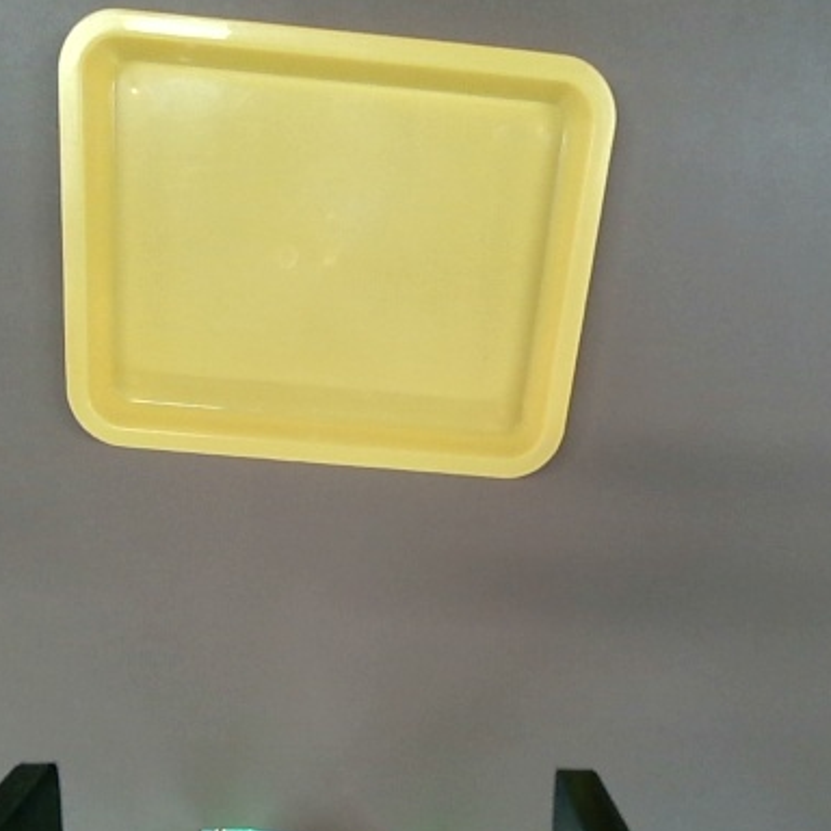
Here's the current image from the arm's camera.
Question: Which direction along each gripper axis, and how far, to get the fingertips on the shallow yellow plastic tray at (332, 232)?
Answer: left: 1.2 centimeters / up: 17.8 centimeters / forward: 40.5 centimeters

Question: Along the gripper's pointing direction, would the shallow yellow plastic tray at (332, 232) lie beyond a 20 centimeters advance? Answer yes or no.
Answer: yes

